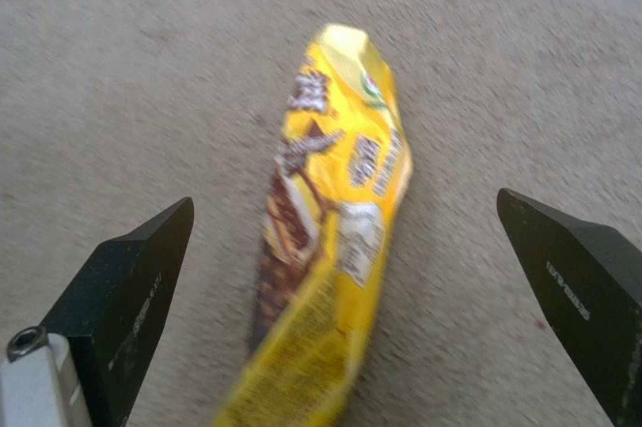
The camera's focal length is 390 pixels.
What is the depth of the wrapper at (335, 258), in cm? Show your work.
Real span ≈ 6.1 cm
Edge pixels: (261, 238), (384, 272)
Span in pixels = √((384 - 261)² + (272 - 238)²) = 128 px
Distance = focal length · real span / span in pixels = 390 · 6.1 / 128 = 18.6 cm
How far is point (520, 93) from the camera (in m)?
0.233
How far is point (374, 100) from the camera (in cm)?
21.3
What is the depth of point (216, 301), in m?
0.191
